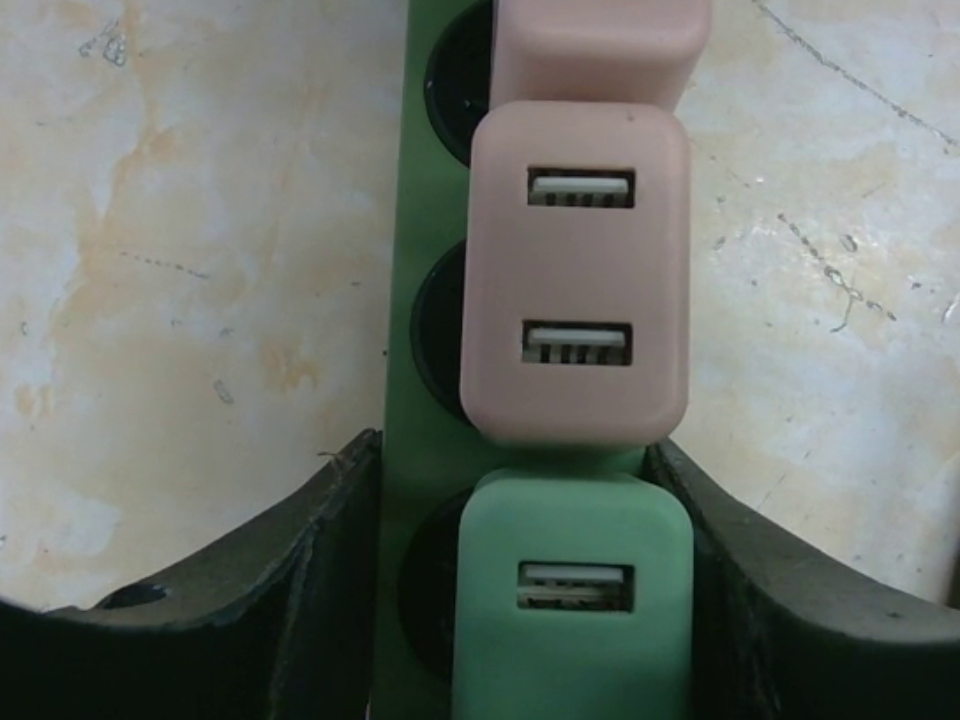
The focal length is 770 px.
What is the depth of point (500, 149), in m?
0.086
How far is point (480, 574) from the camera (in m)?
0.081
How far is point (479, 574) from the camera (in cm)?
8.1
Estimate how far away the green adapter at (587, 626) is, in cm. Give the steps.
True span ~ 2.5 cm
Edge pixels: (456, 623), (690, 630)
Span in pixels = sqrt((690 - 456)**2 + (630 - 623)**2) = 234 px
Depth = focal length * true span / span in pixels = 770 * 2.5 / 234 = 8.2 cm
